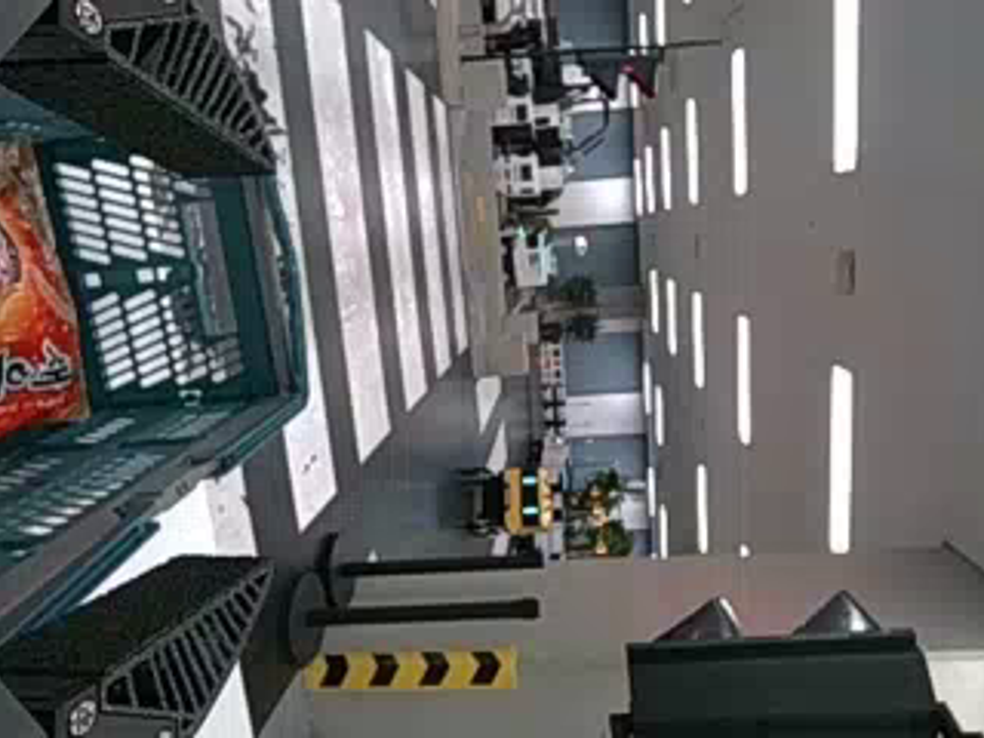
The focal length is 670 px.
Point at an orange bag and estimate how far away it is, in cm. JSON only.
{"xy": [16, 302], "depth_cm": 34.5}
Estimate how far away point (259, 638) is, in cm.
216.3
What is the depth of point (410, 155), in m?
4.564
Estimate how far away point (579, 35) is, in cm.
1160.9
